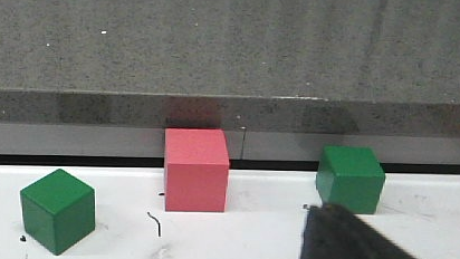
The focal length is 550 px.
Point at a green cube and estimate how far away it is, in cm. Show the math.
Pixel: (57, 202)
Opposite edges: (26, 231), (92, 187)
Apparent size = sqrt((92 - 26)^2 + (231 - 187)^2) = 79 px
Real size: about 7.4 cm
Depth = focal length * real size / apparent size = 550 * 7.4 / 79 = 51.5 cm
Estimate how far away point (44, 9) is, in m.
0.733
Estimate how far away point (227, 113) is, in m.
0.563
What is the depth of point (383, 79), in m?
0.592
